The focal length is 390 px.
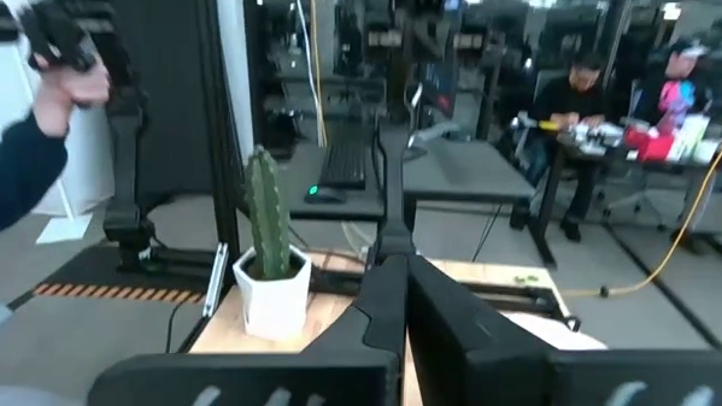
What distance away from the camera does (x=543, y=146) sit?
2.87m

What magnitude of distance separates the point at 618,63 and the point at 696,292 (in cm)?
213.0

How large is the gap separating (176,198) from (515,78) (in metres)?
3.07

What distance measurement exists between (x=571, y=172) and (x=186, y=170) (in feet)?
10.05

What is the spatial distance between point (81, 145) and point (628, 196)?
431.6 cm

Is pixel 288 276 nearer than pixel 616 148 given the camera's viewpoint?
Yes

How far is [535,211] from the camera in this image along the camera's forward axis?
3.02m

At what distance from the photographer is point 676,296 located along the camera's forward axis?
229.3cm

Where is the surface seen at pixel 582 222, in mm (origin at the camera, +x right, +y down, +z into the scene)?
(1813, 159, 3121)

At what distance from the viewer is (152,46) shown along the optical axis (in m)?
2.76

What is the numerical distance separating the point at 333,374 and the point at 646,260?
333.3 centimetres

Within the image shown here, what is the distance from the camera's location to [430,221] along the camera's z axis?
3148 millimetres

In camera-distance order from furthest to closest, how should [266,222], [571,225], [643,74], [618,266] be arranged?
[643,74] > [571,225] > [618,266] > [266,222]

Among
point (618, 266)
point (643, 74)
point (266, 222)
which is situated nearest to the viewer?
point (266, 222)

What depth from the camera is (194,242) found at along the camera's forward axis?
267.8cm

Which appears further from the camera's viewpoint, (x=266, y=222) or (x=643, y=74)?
(x=643, y=74)

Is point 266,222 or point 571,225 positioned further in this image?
point 571,225

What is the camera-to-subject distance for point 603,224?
3.13 metres

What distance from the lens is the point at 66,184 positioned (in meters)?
2.77

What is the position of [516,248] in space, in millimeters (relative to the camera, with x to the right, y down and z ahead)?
(1130, 333, 2795)

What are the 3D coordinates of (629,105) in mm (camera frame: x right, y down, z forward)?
(2267, -823, 3199)

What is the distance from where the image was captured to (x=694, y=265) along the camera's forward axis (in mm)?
2611
